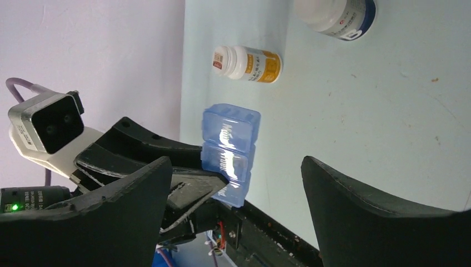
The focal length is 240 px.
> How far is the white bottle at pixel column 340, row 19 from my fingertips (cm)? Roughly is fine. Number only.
19
